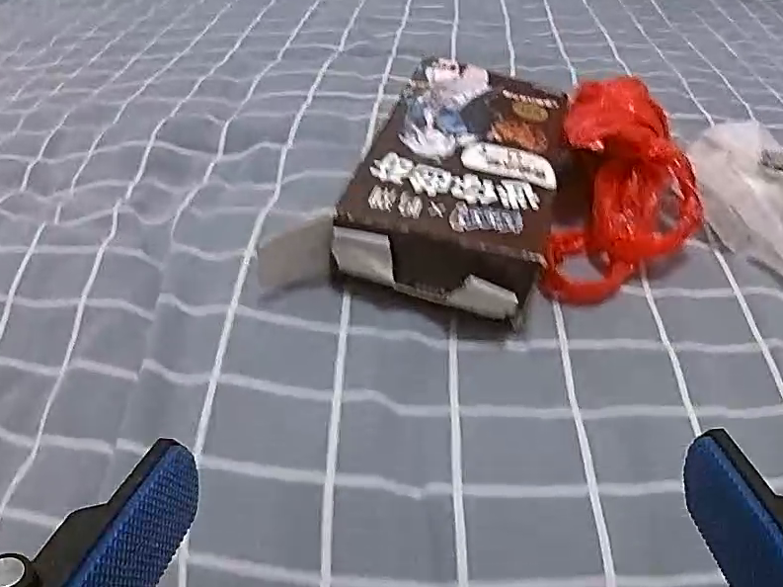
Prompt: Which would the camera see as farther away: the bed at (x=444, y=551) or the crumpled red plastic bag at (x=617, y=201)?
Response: crumpled red plastic bag

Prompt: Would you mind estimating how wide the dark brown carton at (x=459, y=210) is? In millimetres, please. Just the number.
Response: 89

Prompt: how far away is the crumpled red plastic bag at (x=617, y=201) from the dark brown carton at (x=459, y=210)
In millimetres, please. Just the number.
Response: 94

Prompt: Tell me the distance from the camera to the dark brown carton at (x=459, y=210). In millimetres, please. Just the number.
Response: 255

